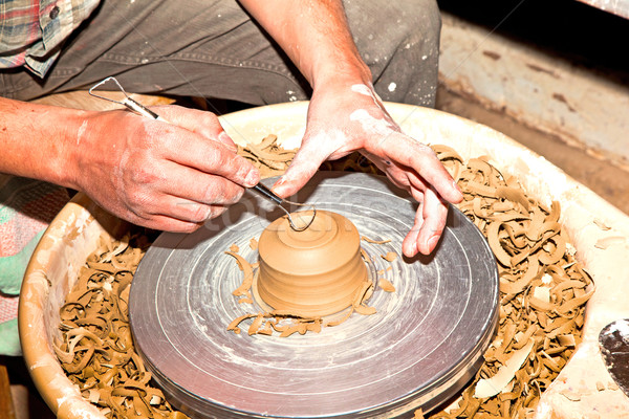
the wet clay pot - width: 0.080 m.
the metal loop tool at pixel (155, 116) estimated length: 0.180 m.
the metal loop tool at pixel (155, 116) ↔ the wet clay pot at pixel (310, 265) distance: 0.155 m.
